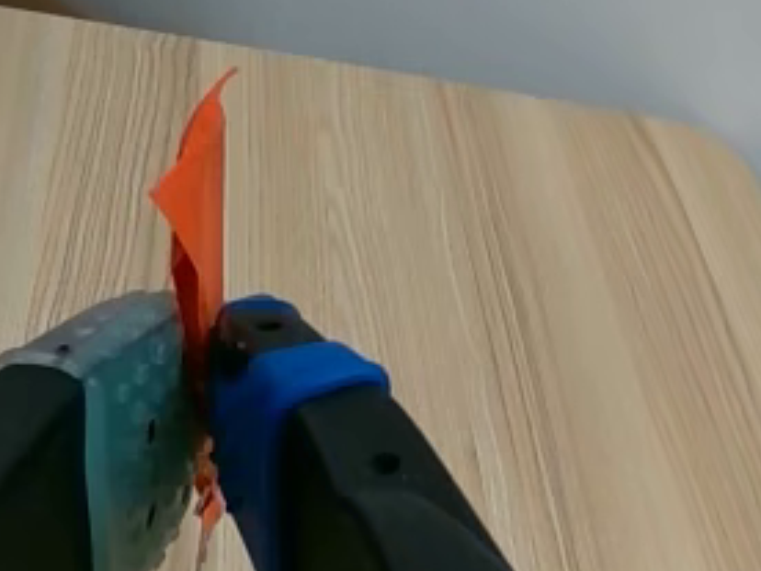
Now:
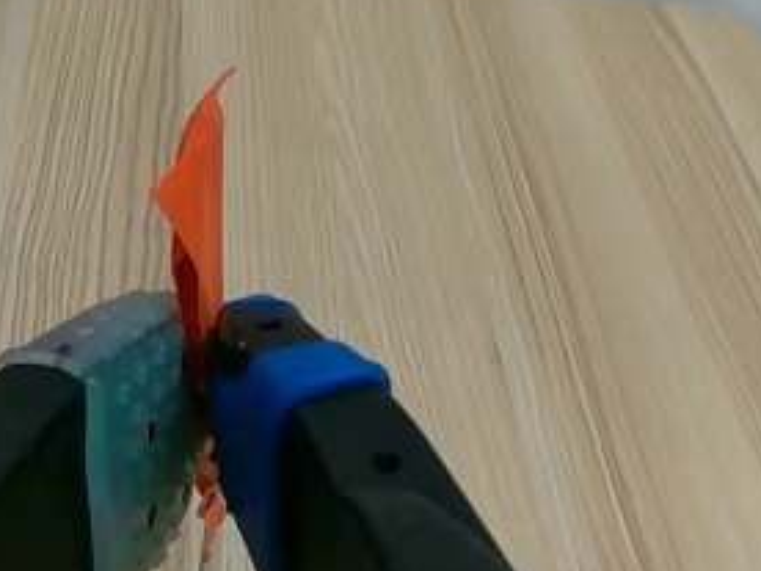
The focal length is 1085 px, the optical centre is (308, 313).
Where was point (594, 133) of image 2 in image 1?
[573, 243]
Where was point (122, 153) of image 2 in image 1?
[139, 245]
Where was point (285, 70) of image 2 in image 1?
[291, 169]
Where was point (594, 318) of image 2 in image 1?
[564, 423]
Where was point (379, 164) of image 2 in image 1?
[374, 265]
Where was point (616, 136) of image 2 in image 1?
[593, 246]
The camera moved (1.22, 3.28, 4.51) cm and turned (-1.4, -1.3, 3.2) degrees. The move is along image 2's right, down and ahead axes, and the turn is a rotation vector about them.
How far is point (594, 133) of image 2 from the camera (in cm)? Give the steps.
Match in image 1: (573, 243)
Lens distortion: small
Corrected for the turn = (573, 243) rotated by (1.4, 1.3, -3.2) degrees = (595, 200)
Shift in y = 200 - 133 = 67 px
Pixels from centre = 200 - 313 = -113 px
Depth = (focal length × move down - pixels from centre × move ahead) / shift = (1085 × 3.28 - (-113) × 4.51) / 67 = (3558.8 - (-509.63)) / 67 = 4068.43 / 67 = 60.7 cm
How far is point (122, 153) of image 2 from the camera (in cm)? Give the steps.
Match in image 1: (139, 245)
Lens distortion: small
Corrected for the turn = (139, 245) rotated by (1.4, 1.3, -3.2) degrees = (160, 227)
Shift in y = 227 - 153 = 74 px
Pixels from centre = 227 - 313 = -86 px
Depth = (focal length × move down - pixels from centre × move ahead) / shift = (1085 × 3.28 - (-86) × 4.51) / 74 = (3558.8 - (-387.86)) / 74 = 3946.66 / 74 = 53.3 cm
